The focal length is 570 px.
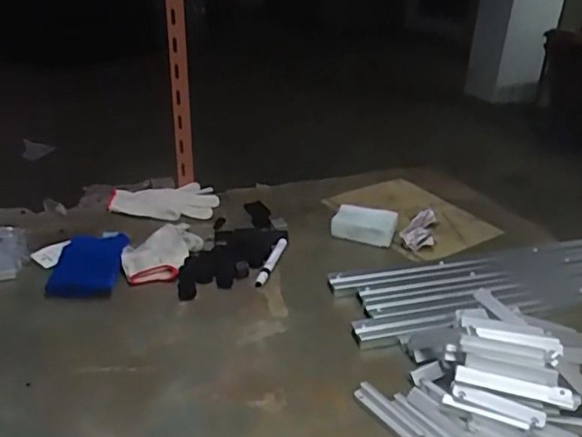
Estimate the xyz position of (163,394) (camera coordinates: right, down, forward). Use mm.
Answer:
(-157, 216, 705)

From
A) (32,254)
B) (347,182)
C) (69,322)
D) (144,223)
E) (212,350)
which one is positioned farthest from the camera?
(347,182)

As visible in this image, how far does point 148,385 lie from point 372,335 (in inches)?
12.17

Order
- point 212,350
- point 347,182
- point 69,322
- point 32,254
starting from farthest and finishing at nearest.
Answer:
point 347,182 → point 32,254 → point 69,322 → point 212,350

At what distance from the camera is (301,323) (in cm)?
84.5

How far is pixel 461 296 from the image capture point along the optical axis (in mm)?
869

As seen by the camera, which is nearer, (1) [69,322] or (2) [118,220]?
(1) [69,322]

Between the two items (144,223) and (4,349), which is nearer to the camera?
(4,349)

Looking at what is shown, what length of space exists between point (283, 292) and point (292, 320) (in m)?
0.067

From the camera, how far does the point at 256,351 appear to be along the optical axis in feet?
2.577

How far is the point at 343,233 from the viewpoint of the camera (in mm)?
1049

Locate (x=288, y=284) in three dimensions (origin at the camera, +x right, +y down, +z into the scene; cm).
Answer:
(-0.4, 10.6, 92.7)

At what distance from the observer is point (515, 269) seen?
0.944 meters

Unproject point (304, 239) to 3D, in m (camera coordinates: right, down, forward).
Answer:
(0.024, 0.038, 1.060)

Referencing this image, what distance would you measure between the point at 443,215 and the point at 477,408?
547mm

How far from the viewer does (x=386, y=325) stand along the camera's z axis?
82.2 centimetres

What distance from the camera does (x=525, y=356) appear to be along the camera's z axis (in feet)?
2.206

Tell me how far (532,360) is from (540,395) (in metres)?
0.039

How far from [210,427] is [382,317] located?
0.301m

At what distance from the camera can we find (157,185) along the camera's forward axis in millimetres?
1201

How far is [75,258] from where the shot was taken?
973 millimetres

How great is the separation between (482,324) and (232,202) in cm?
61.2

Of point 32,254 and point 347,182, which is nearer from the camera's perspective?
point 32,254
